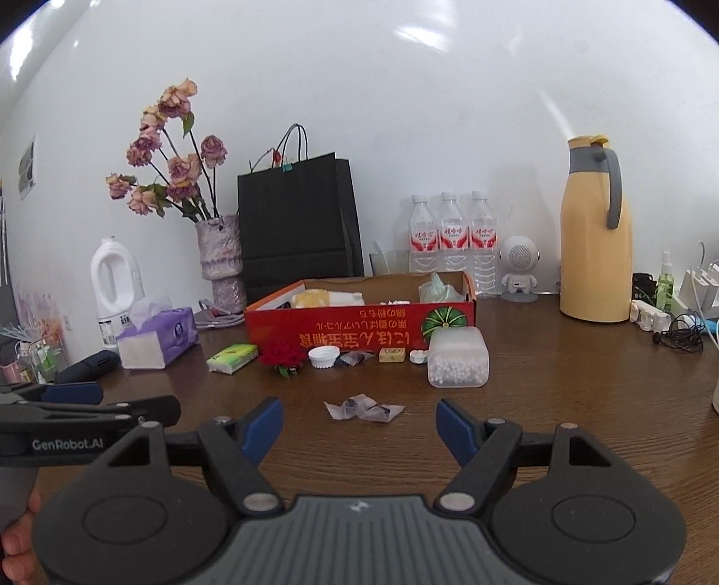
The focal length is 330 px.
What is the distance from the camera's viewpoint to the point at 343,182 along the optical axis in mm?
640

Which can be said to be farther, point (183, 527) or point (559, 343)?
point (559, 343)

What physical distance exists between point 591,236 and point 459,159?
333 millimetres

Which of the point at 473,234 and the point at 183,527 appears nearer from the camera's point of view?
the point at 183,527

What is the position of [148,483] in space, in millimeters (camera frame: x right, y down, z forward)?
(-44, 33, 54)

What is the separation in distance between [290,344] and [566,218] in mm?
494

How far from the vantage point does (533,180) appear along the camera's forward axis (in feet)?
1.967

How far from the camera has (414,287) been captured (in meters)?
0.619

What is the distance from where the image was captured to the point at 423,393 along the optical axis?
335 mm

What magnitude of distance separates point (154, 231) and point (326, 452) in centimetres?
97.5

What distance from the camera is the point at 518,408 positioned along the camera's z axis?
282 millimetres

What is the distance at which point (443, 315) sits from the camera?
40.1cm

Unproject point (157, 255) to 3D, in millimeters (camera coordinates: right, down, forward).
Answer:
(-648, -220, 912)

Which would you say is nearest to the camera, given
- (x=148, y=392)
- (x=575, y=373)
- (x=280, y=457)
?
(x=280, y=457)

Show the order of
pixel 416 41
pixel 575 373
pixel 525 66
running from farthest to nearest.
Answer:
pixel 416 41 → pixel 525 66 → pixel 575 373

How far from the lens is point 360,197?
28.02 inches

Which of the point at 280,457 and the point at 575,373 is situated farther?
the point at 575,373

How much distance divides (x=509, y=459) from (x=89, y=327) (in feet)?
5.478

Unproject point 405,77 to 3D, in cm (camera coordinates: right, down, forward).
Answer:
(9.8, -55.0, 59.3)

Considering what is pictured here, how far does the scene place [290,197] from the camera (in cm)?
64.7

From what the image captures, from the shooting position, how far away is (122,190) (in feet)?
2.110

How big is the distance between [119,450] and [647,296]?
745mm

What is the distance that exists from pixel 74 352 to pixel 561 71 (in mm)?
2224
